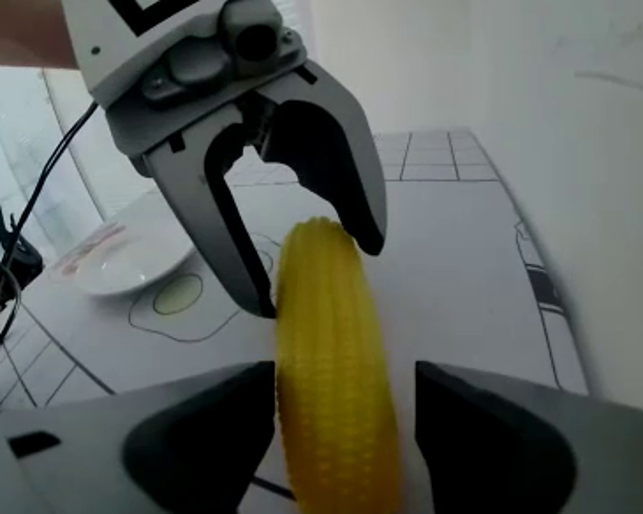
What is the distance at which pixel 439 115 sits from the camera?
404 mm

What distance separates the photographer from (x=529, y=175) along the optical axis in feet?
0.58

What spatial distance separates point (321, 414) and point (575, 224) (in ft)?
0.55

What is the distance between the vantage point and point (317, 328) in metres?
0.11

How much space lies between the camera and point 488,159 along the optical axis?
290 millimetres

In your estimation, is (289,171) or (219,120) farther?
(289,171)

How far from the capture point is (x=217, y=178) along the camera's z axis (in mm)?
114

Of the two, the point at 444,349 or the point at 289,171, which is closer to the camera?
the point at 444,349

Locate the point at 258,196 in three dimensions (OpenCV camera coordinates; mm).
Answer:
(-83, -78, 336)

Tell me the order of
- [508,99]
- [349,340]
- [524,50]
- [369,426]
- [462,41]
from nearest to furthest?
[369,426]
[349,340]
[524,50]
[508,99]
[462,41]

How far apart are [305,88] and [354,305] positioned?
0.11 m

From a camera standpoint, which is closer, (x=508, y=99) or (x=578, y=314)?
(x=578, y=314)

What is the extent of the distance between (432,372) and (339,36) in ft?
1.70

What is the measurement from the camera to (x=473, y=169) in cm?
27.7

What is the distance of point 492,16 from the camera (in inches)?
8.14

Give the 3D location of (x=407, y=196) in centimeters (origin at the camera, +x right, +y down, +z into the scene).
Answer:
(8.8, -6.2, 25.7)

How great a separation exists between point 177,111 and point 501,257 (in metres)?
0.21

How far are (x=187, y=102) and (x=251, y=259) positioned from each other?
0.07 metres

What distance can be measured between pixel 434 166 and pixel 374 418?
11.96 inches

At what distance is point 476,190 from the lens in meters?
0.24

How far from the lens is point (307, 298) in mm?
114

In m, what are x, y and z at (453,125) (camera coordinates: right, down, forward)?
(0.235, -0.235, 0.406)

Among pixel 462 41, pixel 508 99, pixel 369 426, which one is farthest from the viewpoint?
pixel 462 41
